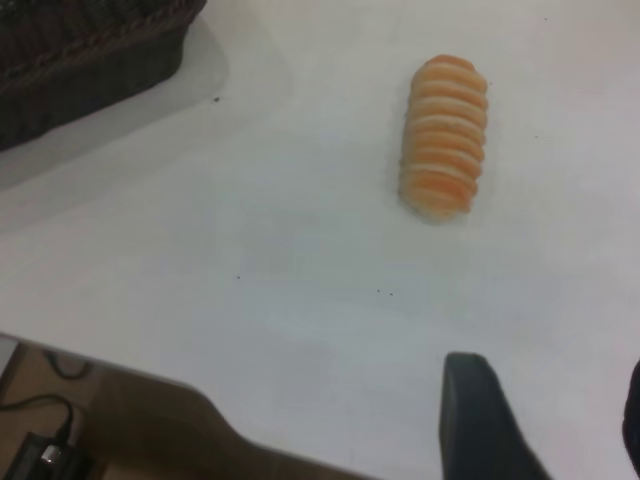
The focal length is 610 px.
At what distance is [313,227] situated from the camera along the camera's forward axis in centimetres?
47.4

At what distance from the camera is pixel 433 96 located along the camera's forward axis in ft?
1.575

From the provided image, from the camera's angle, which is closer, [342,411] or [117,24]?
[342,411]

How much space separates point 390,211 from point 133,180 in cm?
20.8

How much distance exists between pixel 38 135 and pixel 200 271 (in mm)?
184

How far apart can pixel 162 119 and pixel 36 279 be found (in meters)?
0.166

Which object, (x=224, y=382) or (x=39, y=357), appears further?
(x=39, y=357)

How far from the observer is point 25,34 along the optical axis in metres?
0.520

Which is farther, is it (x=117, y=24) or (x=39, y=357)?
(x=39, y=357)

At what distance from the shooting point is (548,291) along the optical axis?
45.2 cm

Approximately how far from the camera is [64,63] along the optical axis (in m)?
0.419

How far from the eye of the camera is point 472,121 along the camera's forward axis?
0.473 meters

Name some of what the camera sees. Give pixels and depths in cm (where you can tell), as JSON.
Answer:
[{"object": "bread", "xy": [443, 135], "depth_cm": 46.2}, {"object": "dark cable", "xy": [69, 418]}]

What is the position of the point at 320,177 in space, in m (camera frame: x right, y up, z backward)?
(0.005, 0.055, -0.495)

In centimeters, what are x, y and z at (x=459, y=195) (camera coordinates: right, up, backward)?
(10.6, 3.6, -44.7)

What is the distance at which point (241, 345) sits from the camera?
1.420 feet

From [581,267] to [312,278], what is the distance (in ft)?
0.663

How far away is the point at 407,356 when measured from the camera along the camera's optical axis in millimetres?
430
